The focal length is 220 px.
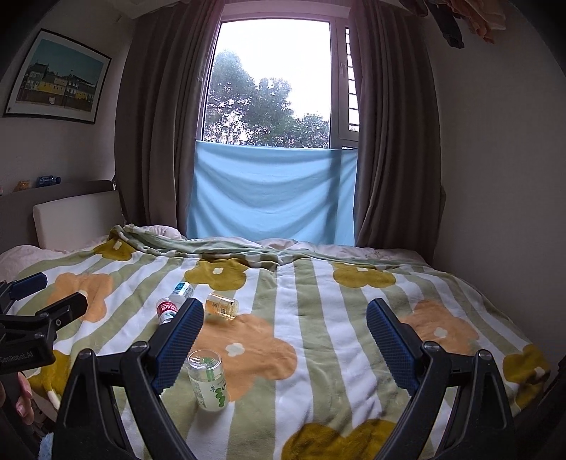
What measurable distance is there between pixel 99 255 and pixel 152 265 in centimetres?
28.2

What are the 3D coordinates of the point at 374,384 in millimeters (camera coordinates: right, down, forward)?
(184, 287, 342)

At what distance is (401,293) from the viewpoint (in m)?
0.63

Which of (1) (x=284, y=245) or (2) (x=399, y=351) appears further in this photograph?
(1) (x=284, y=245)

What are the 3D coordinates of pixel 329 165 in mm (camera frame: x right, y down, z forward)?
(296, -488, 1298)

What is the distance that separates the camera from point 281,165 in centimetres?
130.3

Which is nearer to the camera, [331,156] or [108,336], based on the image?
[108,336]

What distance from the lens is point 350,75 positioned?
1.11 m

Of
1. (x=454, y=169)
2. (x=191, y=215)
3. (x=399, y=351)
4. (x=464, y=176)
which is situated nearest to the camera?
(x=399, y=351)

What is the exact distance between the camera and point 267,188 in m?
1.33

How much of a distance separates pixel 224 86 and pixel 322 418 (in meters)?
1.71

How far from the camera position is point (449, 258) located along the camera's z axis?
101.2 centimetres

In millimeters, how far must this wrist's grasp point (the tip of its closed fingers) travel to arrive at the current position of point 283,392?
331

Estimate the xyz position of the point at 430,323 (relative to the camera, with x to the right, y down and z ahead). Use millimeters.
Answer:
(443, 246, 510)

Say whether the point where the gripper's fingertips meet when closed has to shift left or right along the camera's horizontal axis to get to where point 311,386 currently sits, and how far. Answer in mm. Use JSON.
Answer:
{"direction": "right", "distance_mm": 54}

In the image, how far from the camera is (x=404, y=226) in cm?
121.8

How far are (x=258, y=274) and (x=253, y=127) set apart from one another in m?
0.99

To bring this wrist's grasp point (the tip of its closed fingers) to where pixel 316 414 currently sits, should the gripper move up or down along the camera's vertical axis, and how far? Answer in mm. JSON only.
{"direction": "down", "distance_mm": 259}

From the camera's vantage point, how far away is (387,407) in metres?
0.28

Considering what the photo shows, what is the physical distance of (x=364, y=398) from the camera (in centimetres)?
30.7

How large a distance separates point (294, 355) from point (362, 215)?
99.1cm

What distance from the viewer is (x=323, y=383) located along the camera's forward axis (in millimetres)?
355

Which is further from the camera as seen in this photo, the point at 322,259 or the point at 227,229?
the point at 227,229

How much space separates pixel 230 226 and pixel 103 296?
0.95m

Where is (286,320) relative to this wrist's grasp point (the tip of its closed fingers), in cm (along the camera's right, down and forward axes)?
(0.7, 18.2, 45.1)

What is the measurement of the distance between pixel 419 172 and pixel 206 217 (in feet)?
4.58

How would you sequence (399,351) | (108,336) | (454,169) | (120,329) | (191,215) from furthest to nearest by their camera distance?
(191,215), (454,169), (120,329), (108,336), (399,351)
